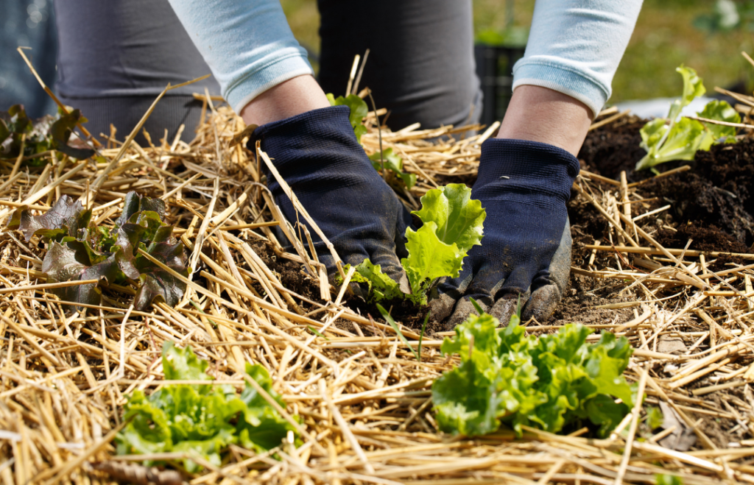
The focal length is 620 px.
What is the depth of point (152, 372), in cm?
38.2
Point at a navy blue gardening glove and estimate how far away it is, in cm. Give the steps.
Location: (515, 235)
Endpoints: (493, 315), (543, 143)
Apparent span = sqrt((543 - 493)^2 + (315 - 143)^2) = 179 px
Actual span ≈ 14.5 cm
Distance = focal length * actual span / apparent span = 620 * 14.5 / 179 = 50.2 cm
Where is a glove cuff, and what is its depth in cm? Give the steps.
Location: (305, 130)
Endpoints: (247, 143), (349, 123)
Apparent span = sqrt((349 - 247)^2 + (143 - 123)^2) = 104 px
Actual span ≈ 8.9 cm
Distance = focal length * actual span / apparent span = 620 * 8.9 / 104 = 53.1 cm
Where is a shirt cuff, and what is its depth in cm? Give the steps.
Location: (562, 82)
Endpoints: (514, 65), (608, 97)
Apparent span = sqrt((608 - 514)^2 + (97 - 65)^2) = 99 px
Actual span ≈ 8.3 cm
Distance = focal length * actual span / apparent span = 620 * 8.3 / 99 = 52.0 cm
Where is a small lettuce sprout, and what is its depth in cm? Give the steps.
Location: (530, 379)
Endpoints: (434, 383), (624, 377)
Apparent span = sqrt((624 - 434)^2 + (383 - 377)^2) = 190 px
Actual span ≈ 10.8 cm
Distance = focal length * actual span / apparent span = 620 * 10.8 / 190 = 35.2 cm
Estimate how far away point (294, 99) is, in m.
0.528
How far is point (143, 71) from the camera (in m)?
0.733
